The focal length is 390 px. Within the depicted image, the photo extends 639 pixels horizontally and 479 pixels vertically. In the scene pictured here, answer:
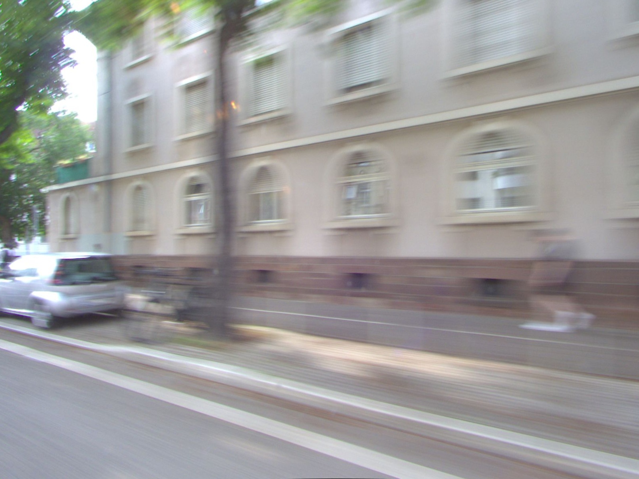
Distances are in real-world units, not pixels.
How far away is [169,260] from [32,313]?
213 inches

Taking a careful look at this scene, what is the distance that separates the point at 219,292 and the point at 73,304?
409cm

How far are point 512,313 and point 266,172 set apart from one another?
7.36 meters

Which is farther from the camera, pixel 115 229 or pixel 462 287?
pixel 115 229

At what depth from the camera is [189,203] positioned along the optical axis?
44.1 feet

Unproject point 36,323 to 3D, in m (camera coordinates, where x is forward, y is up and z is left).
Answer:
(8.49, -1.70, 5.93)

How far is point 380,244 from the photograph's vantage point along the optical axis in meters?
9.17

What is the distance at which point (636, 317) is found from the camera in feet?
20.9

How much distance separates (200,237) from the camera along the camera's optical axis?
12856 millimetres

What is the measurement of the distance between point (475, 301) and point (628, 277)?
258 centimetres

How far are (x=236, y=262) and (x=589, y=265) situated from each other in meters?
6.10

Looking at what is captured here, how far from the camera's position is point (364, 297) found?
930 centimetres

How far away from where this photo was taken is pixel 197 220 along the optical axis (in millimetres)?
13148

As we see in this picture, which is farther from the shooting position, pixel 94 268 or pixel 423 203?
pixel 94 268

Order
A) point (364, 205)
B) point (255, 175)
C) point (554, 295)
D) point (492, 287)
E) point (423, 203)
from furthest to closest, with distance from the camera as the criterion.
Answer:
1. point (255, 175)
2. point (364, 205)
3. point (423, 203)
4. point (492, 287)
5. point (554, 295)

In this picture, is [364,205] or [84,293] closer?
[84,293]

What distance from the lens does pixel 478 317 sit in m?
7.67

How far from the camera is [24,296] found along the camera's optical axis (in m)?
8.43

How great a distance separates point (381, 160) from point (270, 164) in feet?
11.3

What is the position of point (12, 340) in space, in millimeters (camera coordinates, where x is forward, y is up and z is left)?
(7050, -1695, 5344)

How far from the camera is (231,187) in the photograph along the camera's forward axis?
5965 mm

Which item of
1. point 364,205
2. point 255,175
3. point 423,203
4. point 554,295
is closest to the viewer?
point 554,295

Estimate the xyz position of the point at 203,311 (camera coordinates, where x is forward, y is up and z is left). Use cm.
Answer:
(584, -102, 170)
